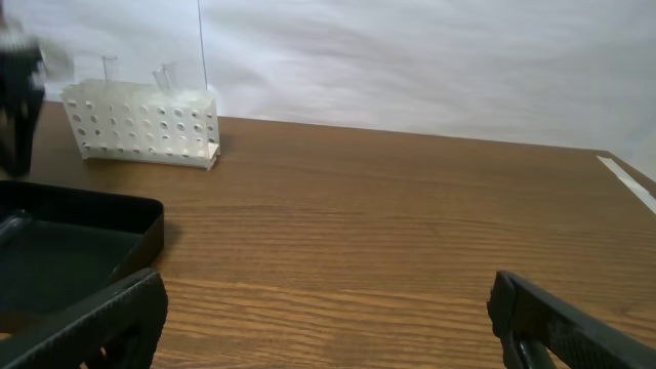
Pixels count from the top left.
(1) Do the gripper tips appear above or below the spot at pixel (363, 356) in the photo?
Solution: above
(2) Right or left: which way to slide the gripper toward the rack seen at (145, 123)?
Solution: left
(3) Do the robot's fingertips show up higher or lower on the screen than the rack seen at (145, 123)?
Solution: lower
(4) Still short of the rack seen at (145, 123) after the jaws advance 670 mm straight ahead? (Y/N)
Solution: N
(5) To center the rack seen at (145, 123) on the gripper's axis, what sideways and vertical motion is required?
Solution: left: 241 mm, then down: 58 mm
